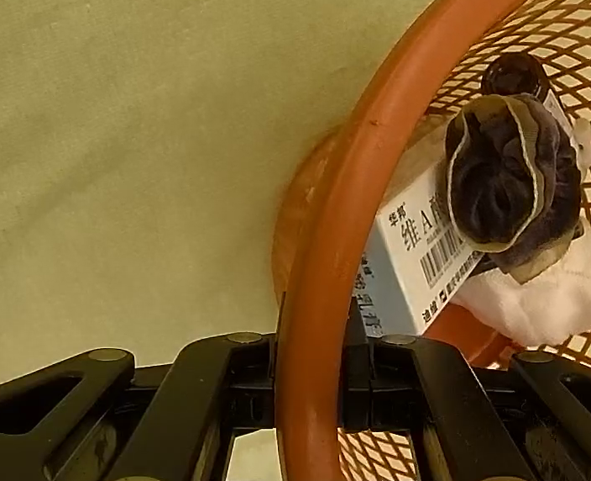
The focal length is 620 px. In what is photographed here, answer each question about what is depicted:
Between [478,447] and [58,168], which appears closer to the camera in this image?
[478,447]

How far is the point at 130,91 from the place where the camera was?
201mm

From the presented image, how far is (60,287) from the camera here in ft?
0.692

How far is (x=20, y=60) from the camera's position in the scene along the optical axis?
0.177 metres

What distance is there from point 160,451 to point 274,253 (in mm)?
189

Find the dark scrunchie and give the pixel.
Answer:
(506, 184)

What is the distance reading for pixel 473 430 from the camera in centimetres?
6.9

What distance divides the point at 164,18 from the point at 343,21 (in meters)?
0.076

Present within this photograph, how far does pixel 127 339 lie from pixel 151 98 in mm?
91

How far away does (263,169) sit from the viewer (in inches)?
9.44

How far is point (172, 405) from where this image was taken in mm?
76

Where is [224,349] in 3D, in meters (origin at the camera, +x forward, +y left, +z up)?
(0.095, 0.011, -0.017)

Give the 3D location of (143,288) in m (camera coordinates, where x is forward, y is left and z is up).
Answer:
(0.229, 0.057, -0.019)

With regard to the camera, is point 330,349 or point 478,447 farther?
point 330,349

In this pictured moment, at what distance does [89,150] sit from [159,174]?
28 mm

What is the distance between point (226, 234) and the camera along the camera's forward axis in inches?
9.47

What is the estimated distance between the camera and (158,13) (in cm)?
19.6

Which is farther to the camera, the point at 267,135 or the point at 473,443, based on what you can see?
the point at 267,135

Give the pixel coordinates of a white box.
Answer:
[405,251]
